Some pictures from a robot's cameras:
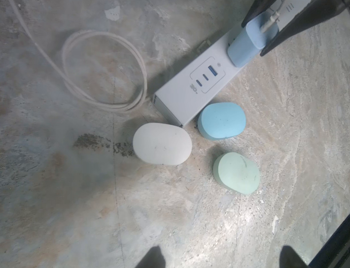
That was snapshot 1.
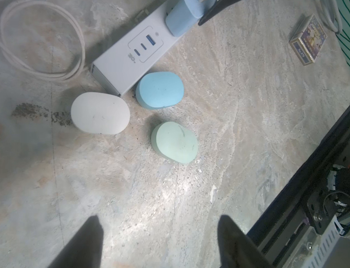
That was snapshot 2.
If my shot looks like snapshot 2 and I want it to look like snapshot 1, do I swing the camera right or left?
Left
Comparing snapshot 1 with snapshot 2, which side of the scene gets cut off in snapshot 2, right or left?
Left
